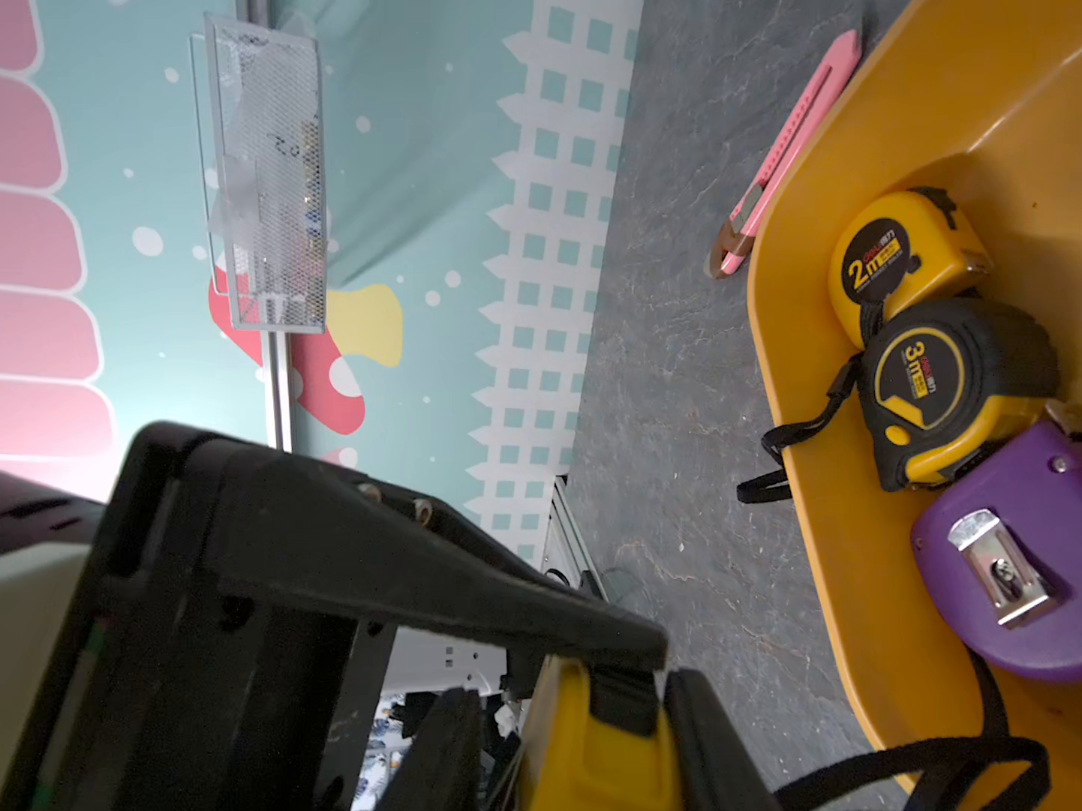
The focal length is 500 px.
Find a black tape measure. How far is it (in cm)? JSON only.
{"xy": [958, 382], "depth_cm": 18.6}
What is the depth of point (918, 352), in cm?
20.2
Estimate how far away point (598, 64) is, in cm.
63.6
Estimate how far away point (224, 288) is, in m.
0.63
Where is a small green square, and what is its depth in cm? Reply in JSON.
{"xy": [583, 148], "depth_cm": 67.0}
